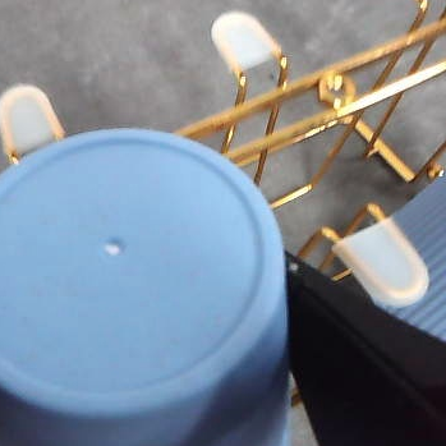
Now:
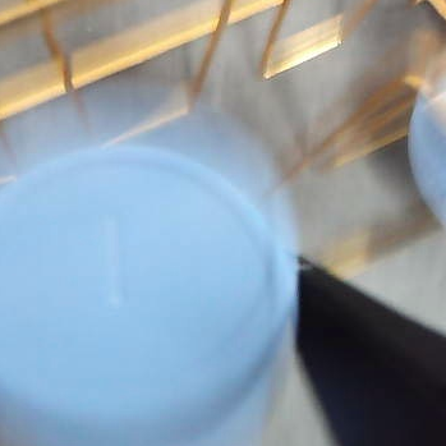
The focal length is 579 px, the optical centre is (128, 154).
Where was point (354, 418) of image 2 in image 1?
on the gripper
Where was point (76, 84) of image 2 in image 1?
hidden
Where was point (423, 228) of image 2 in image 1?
hidden
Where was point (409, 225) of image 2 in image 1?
hidden
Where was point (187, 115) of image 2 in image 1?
hidden
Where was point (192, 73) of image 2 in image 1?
hidden
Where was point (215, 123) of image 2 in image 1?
hidden
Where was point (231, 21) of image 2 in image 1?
hidden
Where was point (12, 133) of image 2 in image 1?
hidden
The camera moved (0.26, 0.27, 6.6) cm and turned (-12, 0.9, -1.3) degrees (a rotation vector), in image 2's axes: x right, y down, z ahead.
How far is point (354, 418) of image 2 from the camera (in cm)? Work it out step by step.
In image 1: it moves with the camera, so can't triangulate
Estimated depth ≈ 10.0 cm
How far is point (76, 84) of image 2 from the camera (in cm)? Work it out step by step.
In image 1: hidden, so can't triangulate
Estimated depth ≈ 26.4 cm
